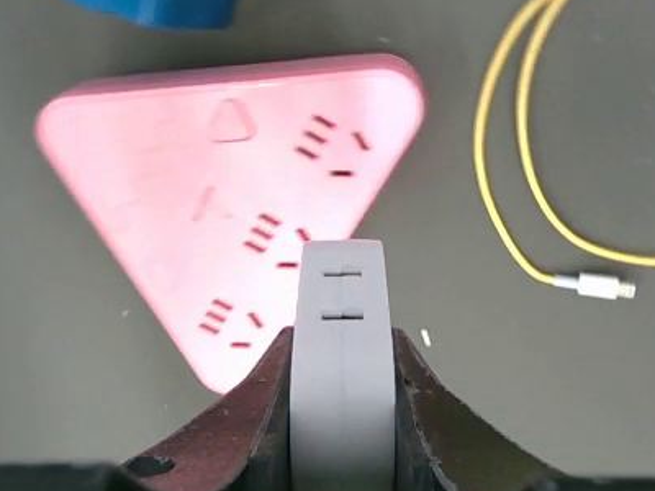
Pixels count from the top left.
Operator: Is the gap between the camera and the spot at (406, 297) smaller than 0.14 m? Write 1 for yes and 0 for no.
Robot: 0
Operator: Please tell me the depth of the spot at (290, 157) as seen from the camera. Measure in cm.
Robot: Approx. 22.7 cm
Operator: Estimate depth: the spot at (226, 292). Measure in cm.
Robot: Approx. 25.1 cm
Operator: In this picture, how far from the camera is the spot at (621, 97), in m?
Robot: Approx. 0.225 m
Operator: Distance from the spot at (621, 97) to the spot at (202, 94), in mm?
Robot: Approx. 148 mm
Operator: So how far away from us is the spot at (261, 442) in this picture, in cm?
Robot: Approx. 8.3 cm
